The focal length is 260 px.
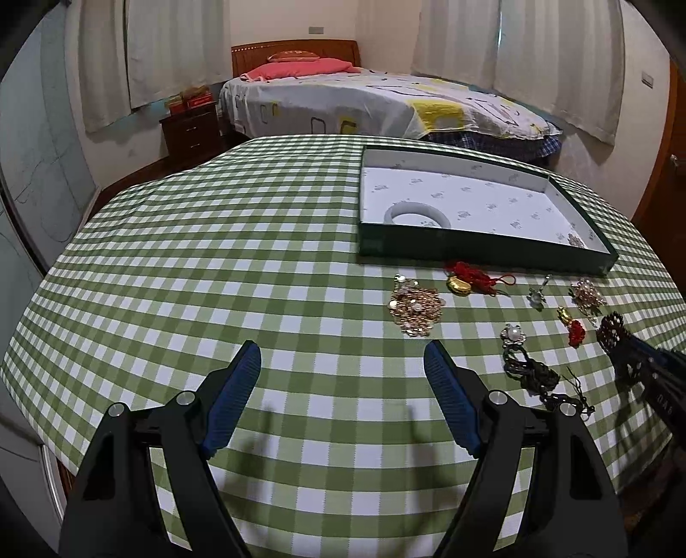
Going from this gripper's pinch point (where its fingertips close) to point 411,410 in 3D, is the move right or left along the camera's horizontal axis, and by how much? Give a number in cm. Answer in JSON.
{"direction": "right", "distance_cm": 4.1}

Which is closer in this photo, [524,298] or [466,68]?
[524,298]

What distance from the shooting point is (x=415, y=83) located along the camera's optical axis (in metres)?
1.10

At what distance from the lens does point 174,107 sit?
57.33 inches

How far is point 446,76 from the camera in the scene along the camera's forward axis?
4.967 feet

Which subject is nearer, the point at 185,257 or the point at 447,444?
the point at 447,444

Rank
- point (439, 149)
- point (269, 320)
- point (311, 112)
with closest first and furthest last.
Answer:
point (269, 320), point (439, 149), point (311, 112)

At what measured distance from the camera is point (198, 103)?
1503 millimetres

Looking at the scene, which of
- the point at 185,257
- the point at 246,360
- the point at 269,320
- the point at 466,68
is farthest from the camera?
the point at 466,68

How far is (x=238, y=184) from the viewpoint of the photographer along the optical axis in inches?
13.64

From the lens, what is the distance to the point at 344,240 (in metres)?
0.25

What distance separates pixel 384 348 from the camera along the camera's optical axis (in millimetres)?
172

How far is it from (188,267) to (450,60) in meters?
2.25

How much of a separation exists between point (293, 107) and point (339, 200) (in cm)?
88.4

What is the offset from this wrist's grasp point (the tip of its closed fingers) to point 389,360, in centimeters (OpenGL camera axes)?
(3.0, -2.0, -3.5)

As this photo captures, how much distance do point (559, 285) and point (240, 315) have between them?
12.02 inches

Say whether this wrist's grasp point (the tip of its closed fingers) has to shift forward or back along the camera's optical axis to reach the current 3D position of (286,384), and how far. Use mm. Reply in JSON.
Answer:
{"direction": "forward", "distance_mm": 23}

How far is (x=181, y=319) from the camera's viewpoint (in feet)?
0.61

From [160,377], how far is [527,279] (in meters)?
0.33

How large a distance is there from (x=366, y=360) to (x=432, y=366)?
2.62 inches

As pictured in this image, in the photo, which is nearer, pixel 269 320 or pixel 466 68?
pixel 269 320

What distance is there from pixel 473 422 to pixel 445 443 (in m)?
0.08

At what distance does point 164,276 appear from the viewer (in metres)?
0.22

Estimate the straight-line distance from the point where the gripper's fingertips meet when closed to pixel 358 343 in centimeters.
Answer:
4.7

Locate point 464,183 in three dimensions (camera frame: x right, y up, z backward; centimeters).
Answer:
(18.0, 13.9, -34.9)

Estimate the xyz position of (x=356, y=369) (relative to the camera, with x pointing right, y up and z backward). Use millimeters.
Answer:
(8, -59, -161)

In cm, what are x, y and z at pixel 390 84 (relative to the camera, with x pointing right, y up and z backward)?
(18.9, 77.9, -85.2)
